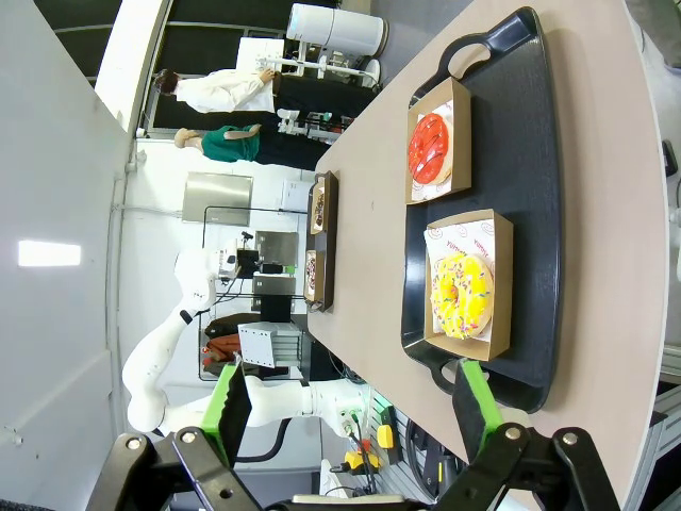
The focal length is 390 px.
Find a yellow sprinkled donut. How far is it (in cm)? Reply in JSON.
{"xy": [462, 281], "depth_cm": 38.9}
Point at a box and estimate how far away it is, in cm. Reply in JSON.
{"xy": [450, 91], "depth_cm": 41.8}
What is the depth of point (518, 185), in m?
0.355
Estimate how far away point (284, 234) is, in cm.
482.7
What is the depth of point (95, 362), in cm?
336.4
